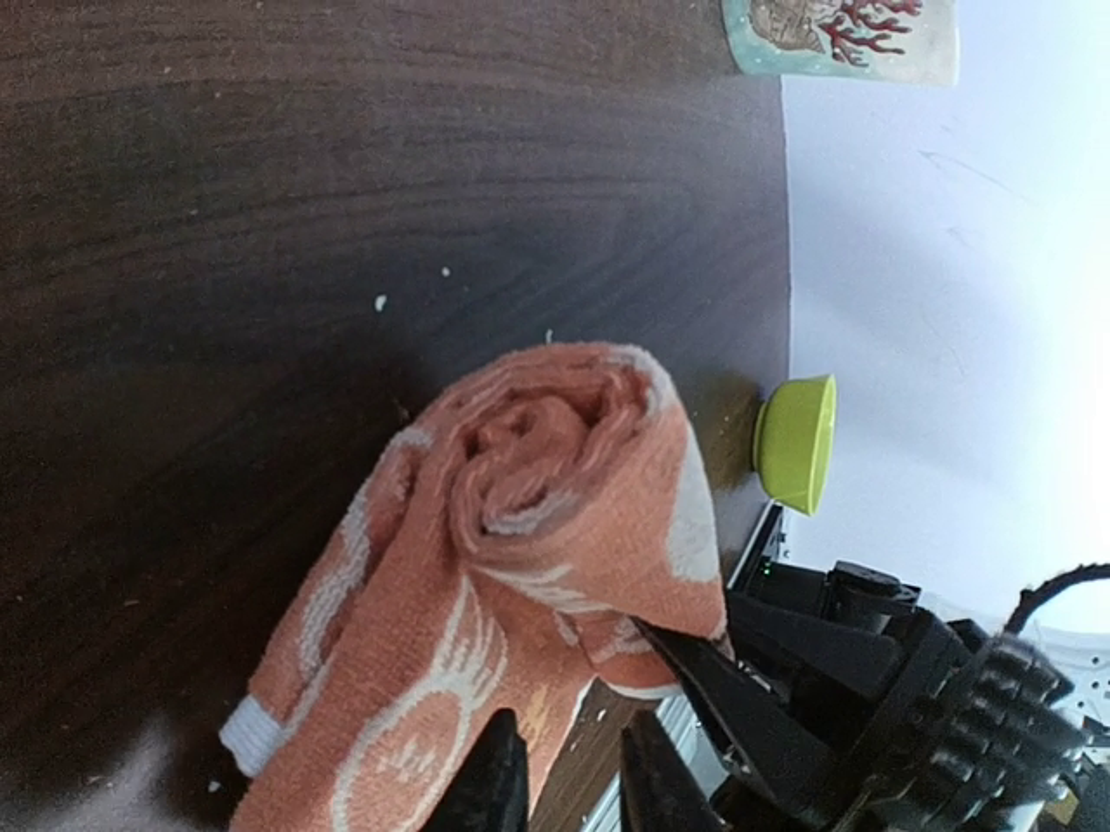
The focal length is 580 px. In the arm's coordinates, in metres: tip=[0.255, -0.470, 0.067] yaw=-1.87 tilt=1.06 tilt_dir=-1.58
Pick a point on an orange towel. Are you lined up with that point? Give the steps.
Orange towel: pixel (538, 512)
Going straight down, the gripper lands at: (430, 676)
Gap right in the picture ≈ 0.014 m
Gap up in the picture ≈ 0.035 m
Picture right, in the arm's axes = (cos(yaw), sin(yaw)) = (cos(-1.87), sin(-1.87)) = (-0.295, -0.956)
Picture up, in the arm's axes = (-sin(yaw), cos(yaw)) = (0.956, -0.295)
Move = gap right × picture right + gap up × picture up = 0.014 × (-0.295, -0.956) + 0.035 × (0.956, -0.295) = (0.029, -0.024) m
Target = tip + move = (0.255, -0.470) + (0.029, -0.024) = (0.284, -0.494) m
Length of the move = √(0.029² + (-0.024)²) = 0.038 m
Lined up (within 0.02 m)? 0.038 ≥ 0.02, so no
